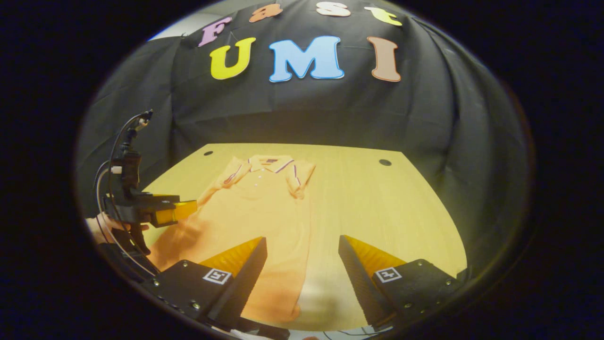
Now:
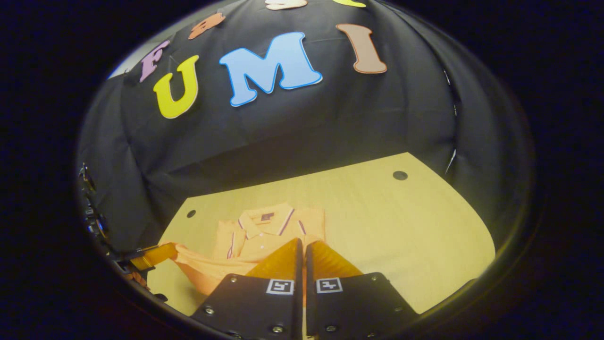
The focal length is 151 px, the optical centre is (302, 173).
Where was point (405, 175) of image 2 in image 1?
[389, 163]
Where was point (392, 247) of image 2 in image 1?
[355, 199]
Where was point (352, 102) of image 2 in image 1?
[362, 98]
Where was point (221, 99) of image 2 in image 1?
[262, 74]
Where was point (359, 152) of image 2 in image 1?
[358, 138]
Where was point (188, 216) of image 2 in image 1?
[204, 154]
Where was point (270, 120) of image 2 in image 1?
[297, 98]
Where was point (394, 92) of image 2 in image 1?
[400, 98]
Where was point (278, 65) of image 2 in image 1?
[313, 59]
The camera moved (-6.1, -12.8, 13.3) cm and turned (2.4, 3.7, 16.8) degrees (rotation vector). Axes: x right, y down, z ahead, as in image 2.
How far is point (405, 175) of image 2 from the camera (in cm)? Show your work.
Same point in image 1: (389, 163)
Lens distortion: too large to triangulate
Depth ≈ 43.2 cm
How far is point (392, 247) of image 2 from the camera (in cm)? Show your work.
Same point in image 1: (355, 199)
Lens distortion: too large to triangulate
Depth ≈ 25.0 cm
